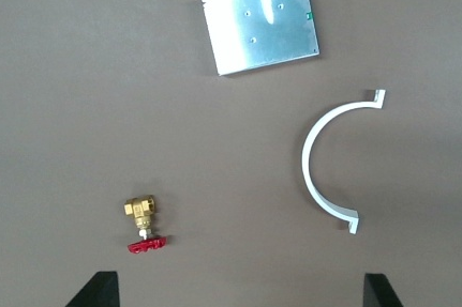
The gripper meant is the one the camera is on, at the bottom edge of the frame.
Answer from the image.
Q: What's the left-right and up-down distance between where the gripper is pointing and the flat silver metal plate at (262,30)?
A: Roughly 0.3 centimeters to the right and 16.7 centimeters up.
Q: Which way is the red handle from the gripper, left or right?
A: Left, no doubt.
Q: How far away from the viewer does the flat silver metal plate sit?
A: The flat silver metal plate sits about 51.8 centimeters away.
